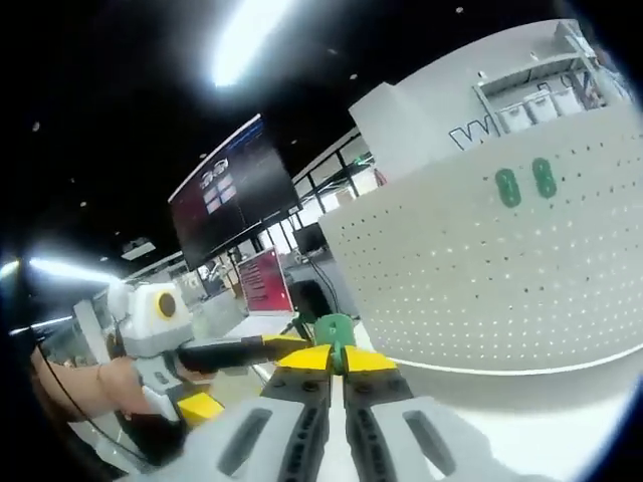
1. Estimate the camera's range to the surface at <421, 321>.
0.34 meters
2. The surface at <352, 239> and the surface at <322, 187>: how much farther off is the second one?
4.41 meters
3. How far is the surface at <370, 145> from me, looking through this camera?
2.69 meters
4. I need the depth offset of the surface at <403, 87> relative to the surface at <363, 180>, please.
-1.81 meters
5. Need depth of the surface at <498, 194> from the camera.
0.19 meters
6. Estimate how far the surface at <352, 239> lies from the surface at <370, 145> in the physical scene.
2.74 meters
